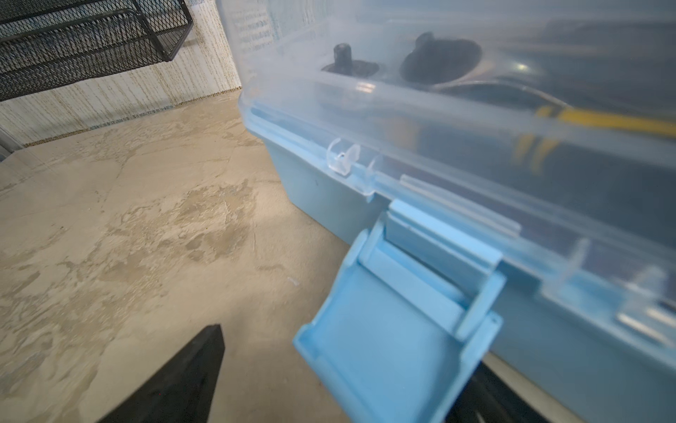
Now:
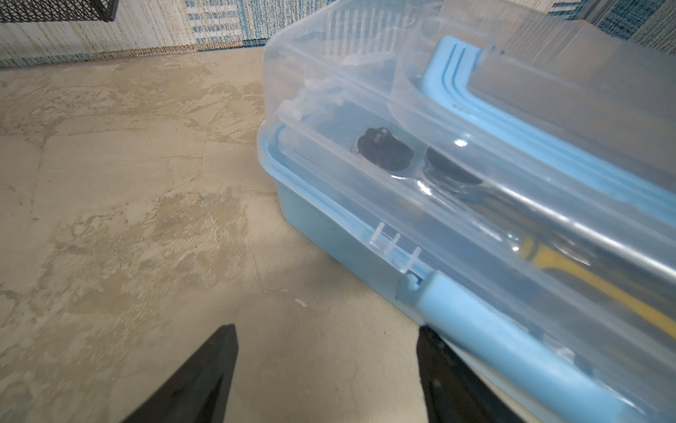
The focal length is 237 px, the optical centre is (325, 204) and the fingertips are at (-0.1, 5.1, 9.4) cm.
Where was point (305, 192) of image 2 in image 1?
[277, 137]
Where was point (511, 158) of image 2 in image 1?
out of view
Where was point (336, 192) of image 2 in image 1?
[305, 129]
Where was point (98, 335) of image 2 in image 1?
[112, 299]
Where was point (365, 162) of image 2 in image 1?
[323, 74]
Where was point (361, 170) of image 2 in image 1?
[318, 81]
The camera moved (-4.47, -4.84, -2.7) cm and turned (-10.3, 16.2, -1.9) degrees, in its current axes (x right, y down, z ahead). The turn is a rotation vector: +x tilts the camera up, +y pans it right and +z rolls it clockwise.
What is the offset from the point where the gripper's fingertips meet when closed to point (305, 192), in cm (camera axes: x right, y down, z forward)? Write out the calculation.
Match in image 1: (277, 137)
Lens distortion: small
Corrected for the turn = (277, 137) rotated by (10.3, -16.2, 1.9) degrees = (197, 74)
Parallax in y = 74 - 192 = -118 px
Pixels from centre = 74 - 204 = -130 px
Depth = (focal length * move down - pixels from centre * move ahead) / parallax = (237 * (-4.84) - (-130) * (-2.7)) / (-118) = (-1147.08 - 351) / (-118) = -1498.08 / (-118) = 12.7 cm
Right of the camera = (x - centre x) * depth / focal length = (305 - 325) * 12.7 / 237 = -1.1 cm
Down from the camera = (y - centre y) * depth / focal length = (192 - 204) * 12.7 / 237 = -0.6 cm
Offset = (right, down, depth) - fingertips = (-1.1, -0.6, 12.7) - (-0.1, 5.1, 9.4) = (-1.0, -5.7, 3.3) cm
Between the fingers? no
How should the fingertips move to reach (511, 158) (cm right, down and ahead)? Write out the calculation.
Match in image 1: out of view, so can't triangulate
Depth by eye ~ 7.8 cm
Right of the camera = (x - centre x) * depth / focal length = (511 - 325) * 7.8 / 237 = 6.1 cm
Down from the camera = (y - centre y) * depth / focal length = (158 - 204) * 7.8 / 237 = -1.5 cm
Offset = (right, down, depth) - fingertips = (6.1, -1.5, 7.8) - (-0.1, 5.1, 9.4) = (6.2, -6.6, -1.6) cm
Between the fingers? no
